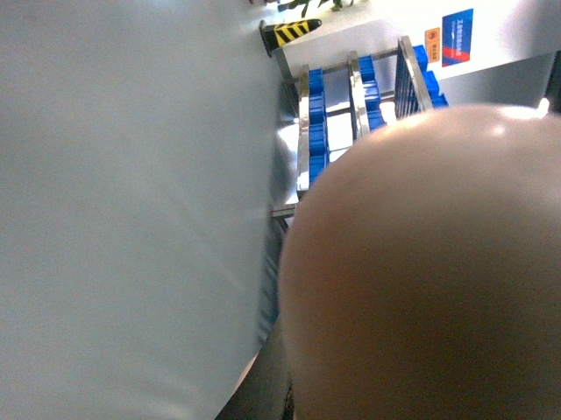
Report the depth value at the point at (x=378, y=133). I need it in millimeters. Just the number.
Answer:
83
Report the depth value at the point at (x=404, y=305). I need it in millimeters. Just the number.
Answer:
60
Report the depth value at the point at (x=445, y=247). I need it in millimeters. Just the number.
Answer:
60
